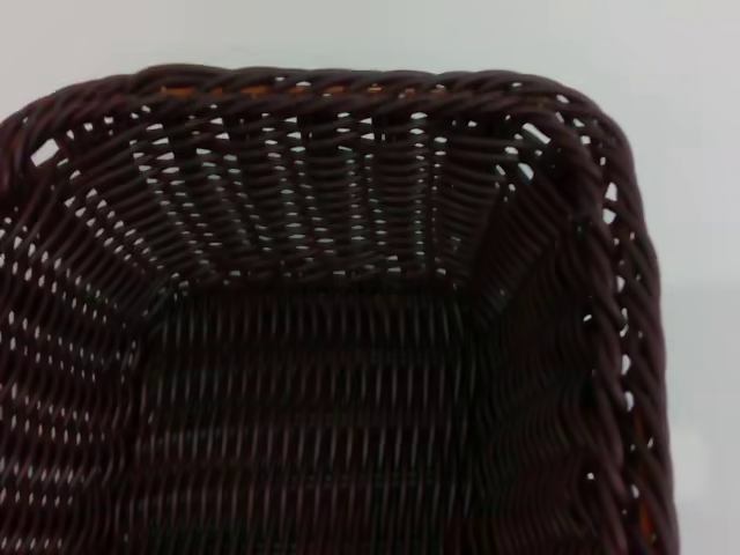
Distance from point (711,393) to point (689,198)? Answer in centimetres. Roughly 9.8cm.
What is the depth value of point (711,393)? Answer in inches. Roughly 12.5in.
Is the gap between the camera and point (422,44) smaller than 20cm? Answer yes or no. No.
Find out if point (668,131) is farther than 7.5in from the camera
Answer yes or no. Yes.
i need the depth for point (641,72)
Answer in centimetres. Roughly 38.1cm.
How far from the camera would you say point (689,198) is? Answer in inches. Roughly 13.9in.
